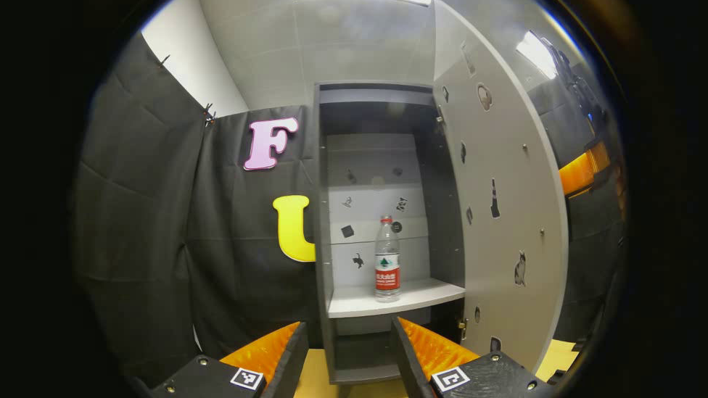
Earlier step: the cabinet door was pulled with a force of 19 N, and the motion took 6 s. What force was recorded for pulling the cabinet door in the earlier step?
The recorded pulling force was 19 N.

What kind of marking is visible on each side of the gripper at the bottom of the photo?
Each side of the gripper bears a square black-and-white marker.

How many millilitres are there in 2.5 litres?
There are 2,500 millilitres in 2.5 litres.

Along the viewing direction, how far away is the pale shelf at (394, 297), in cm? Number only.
48.4

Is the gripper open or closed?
The gripper is open.

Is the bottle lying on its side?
No, the bottle is standing upright.

